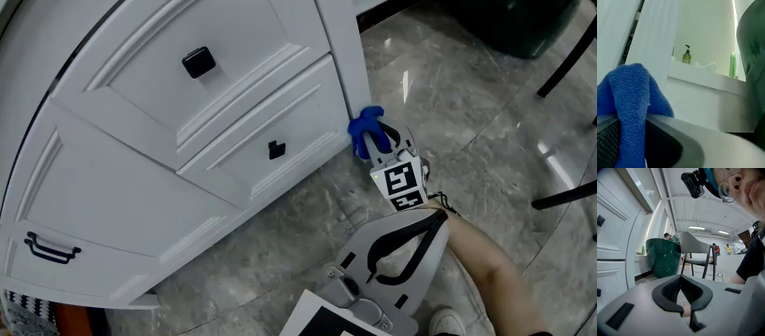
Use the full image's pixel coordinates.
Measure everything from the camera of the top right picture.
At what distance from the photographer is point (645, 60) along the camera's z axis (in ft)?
0.384

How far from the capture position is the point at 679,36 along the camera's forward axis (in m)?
0.847

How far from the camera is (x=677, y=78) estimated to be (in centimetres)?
62.5

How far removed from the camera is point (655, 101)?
11.0 centimetres

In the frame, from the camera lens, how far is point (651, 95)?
10.7 centimetres

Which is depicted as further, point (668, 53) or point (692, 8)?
point (692, 8)

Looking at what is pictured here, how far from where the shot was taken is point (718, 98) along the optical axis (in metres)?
0.738

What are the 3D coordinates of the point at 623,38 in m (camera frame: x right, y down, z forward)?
(-0.063, -0.051, 0.109)

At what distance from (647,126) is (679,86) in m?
0.538

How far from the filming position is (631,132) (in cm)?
8.6

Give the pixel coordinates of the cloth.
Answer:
(630, 115)

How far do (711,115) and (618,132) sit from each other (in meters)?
0.691

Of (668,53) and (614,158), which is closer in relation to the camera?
(614,158)

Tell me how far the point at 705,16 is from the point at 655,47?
1.053m

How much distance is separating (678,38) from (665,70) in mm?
792

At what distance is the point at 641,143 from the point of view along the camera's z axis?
0.299ft

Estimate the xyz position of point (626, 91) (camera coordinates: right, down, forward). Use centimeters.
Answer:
(-4.5, 0.8, 8.9)

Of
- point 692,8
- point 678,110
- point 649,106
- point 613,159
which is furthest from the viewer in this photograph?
point 692,8
